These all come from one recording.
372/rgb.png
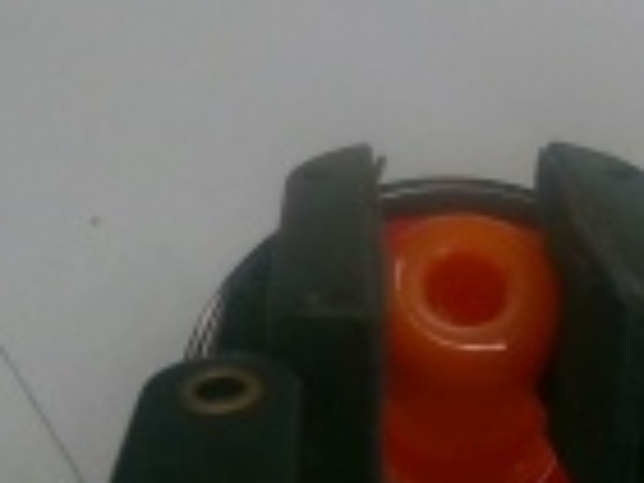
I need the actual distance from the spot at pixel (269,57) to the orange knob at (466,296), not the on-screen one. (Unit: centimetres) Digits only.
9.4
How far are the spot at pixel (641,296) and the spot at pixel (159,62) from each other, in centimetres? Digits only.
12.2
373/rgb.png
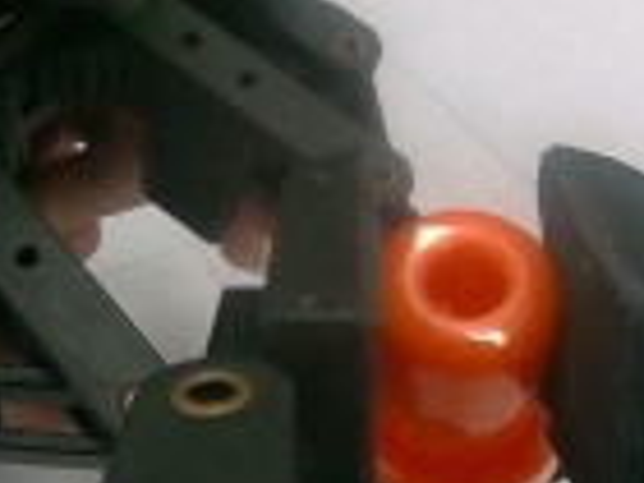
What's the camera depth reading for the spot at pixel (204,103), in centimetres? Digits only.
14.3
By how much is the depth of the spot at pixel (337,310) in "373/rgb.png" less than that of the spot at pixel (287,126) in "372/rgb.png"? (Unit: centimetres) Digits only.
9.8
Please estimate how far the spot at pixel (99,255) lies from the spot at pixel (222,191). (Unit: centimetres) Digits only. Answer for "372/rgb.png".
2.2
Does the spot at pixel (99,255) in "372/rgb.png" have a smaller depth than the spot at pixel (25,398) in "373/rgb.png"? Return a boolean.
False
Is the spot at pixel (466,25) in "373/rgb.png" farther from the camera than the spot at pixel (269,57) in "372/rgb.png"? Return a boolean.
True
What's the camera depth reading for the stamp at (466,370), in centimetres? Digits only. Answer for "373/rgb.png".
8.8
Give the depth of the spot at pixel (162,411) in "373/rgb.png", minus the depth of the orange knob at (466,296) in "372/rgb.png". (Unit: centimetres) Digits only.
-3.1
